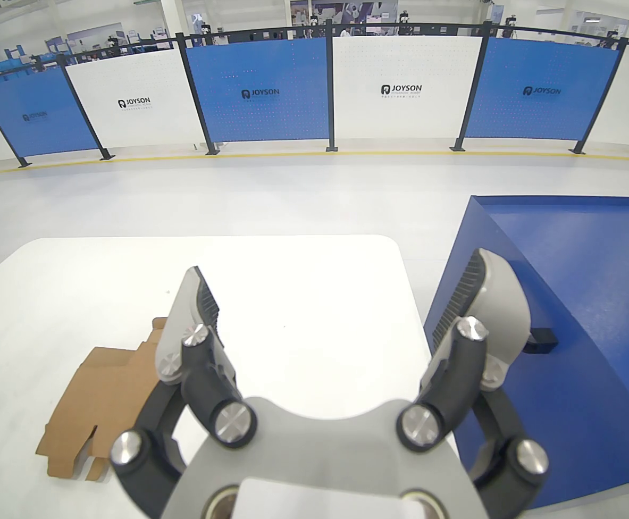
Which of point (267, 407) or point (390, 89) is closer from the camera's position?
point (267, 407)

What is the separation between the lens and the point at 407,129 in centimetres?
277.5

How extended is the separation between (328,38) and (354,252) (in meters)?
2.72

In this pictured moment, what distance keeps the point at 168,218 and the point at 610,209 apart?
2.39m

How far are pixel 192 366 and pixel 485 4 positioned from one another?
592.2cm

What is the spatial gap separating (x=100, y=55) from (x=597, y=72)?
5067mm

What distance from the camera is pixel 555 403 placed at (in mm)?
257

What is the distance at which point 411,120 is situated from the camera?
270.5 centimetres

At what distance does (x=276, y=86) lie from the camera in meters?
2.63

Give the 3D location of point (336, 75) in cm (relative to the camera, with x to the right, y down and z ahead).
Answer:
(24.9, -188.9, 249.6)

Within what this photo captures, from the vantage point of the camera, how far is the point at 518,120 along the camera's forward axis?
2504mm

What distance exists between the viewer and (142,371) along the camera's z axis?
35.0 cm

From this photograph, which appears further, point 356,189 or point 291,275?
point 356,189

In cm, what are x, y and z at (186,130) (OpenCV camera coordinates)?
(-152.1, -156.3, 299.6)

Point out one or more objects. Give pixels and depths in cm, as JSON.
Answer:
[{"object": "blue cabinet", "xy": [559, 281], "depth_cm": 27.5}, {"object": "white table", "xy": [292, 281], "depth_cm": 50.3}]

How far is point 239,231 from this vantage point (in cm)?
188.0

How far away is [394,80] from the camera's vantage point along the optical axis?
245.6 centimetres

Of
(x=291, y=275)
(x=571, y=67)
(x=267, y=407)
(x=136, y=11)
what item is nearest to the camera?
(x=267, y=407)
